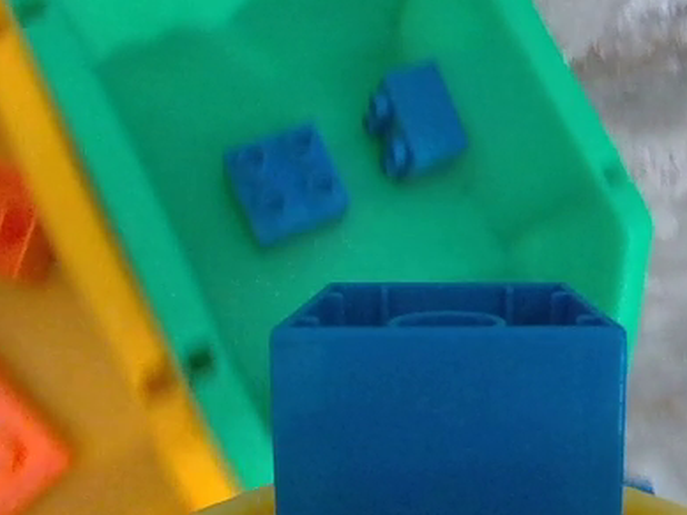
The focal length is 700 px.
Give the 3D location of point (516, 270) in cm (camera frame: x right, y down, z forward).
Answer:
(6.1, 0.5, 23.7)

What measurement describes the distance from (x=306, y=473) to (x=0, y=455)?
0.601 ft

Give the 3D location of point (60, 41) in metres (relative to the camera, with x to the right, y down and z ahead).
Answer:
(-0.063, -0.049, 0.165)

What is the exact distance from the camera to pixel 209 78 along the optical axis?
0.808 ft

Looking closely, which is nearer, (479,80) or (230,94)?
(479,80)

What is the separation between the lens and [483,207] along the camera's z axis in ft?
0.79

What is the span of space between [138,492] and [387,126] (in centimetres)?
13.9

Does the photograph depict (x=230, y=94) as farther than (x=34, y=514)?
Yes

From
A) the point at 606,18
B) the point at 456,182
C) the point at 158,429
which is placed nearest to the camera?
the point at 158,429

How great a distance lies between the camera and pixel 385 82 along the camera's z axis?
0.22m

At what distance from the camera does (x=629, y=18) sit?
273 mm

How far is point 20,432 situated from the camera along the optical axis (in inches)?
8.38

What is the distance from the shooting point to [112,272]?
0.516 ft

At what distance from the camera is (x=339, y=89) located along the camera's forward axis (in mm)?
251

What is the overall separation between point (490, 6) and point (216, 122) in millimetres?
104

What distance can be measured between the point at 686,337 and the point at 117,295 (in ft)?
0.66

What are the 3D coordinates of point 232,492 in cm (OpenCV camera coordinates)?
(-2.5, 5.4, 16.3)

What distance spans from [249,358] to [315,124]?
0.08 m

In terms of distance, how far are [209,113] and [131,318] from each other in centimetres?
10.8

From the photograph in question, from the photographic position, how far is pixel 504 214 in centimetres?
22.8

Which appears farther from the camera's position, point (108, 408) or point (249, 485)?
point (108, 408)

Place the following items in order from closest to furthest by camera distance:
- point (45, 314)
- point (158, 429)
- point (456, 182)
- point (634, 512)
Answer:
1. point (634, 512)
2. point (158, 429)
3. point (45, 314)
4. point (456, 182)

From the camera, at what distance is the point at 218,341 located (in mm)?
155
